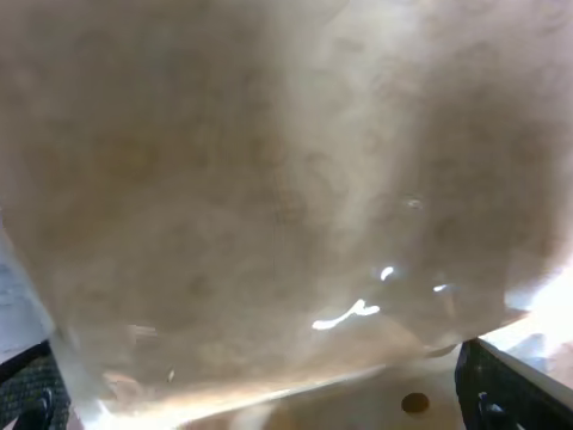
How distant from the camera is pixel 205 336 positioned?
0.063 metres

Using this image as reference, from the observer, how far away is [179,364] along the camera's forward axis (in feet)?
0.217

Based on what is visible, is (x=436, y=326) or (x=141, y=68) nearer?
(x=141, y=68)

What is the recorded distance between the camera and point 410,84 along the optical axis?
5.1 centimetres

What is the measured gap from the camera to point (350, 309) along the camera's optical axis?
6.4 cm

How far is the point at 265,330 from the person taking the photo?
6.3cm

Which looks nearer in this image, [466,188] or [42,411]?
[466,188]

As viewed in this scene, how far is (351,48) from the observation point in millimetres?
49

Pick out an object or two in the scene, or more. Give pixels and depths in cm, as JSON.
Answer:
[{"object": "beige pouch", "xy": [270, 179], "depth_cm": 5.3}]

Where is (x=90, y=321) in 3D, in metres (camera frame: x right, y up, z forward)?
(-0.031, -0.017, 0.060)

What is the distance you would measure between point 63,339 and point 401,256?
0.057 meters

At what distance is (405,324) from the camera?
68 mm

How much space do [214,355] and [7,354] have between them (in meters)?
0.065

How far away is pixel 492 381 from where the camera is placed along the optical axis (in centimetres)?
8.3

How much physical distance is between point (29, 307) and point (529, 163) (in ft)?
0.339

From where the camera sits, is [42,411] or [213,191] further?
[42,411]

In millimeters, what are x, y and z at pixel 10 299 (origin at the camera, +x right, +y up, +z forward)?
(-63, -19, 85)

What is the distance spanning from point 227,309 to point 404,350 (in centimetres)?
3.4
